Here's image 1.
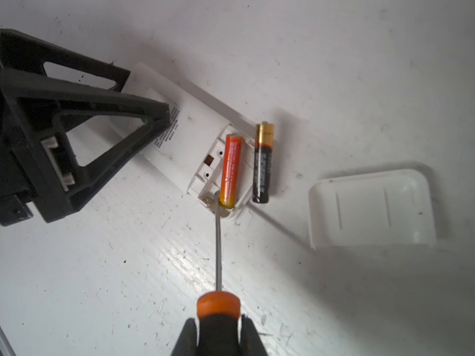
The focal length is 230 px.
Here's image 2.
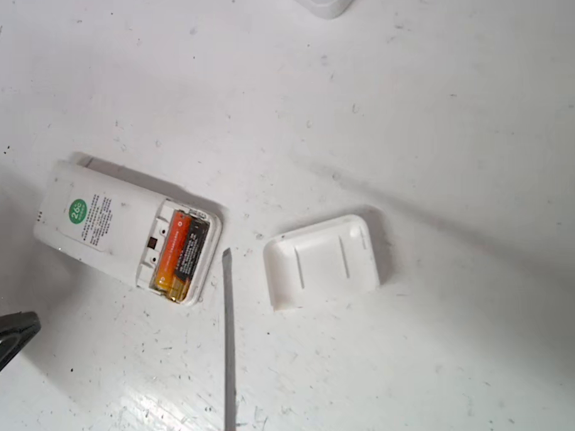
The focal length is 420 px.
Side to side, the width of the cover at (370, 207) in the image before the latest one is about 3.7 centimetres.
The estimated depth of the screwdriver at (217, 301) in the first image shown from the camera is 8.9 centimetres.
